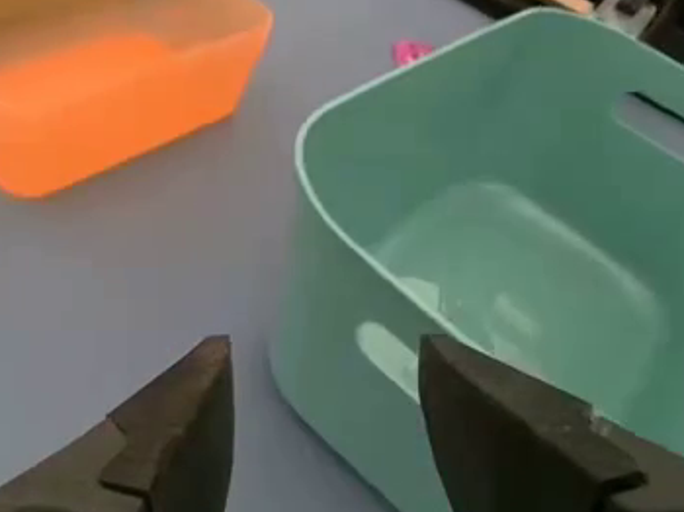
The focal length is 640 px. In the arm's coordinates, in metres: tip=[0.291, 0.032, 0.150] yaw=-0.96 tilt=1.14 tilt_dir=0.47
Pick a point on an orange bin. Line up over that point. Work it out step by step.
Orange bin: at (79, 43)
Spot straight below the gripper: below the picture
Error right in the picture ≈ -0.097 m
Error up in the picture ≈ 0.329 m
Picture right, in the arm's axes = (cos(yaw), sin(yaw)) = (cos(-0.96), sin(-0.96)) = (0.574, -0.819)
Picture up, in the arm's axes = (-sin(yaw), cos(yaw)) = (0.819, 0.574)
Move = error right × picture right + error up × picture up = -0.097 × (0.574, -0.819) + 0.329 × (0.819, 0.574) = (0.214, 0.268) m
Target = tip + move = (0.291, 0.032) + (0.214, 0.268) = (0.505, 0.300) m
Distance to move = √(0.214² + 0.268²) = 0.343 m
Lined up already (within 0.02 m)? 0.343 ≥ 0.02, so no
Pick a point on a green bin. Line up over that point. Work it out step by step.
Green bin: at (514, 227)
Spot straight below the gripper: below the picture
Error right in the picture ≈ 0.195 m
Error up in the picture ≈ 0.233 m
Picture right, in the arm's axes = (cos(yaw), sin(yaw)) = (cos(-0.96), sin(-0.96)) = (0.574, -0.819)
Picture up, in the arm's axes = (-sin(yaw), cos(yaw)) = (0.819, 0.574)
Move = error right × picture right + error up × picture up = 0.195 × (0.574, -0.819) + 0.233 × (0.819, 0.574) = (0.303, -0.026) m
Target = tip + move = (0.291, 0.032) + (0.303, -0.026) = (0.594, 0.006) m
Distance to move = √(0.303² + (-0.026)²) = 0.304 m
Lined up already (within 0.02 m)? 0.304 ≥ 0.02, so no
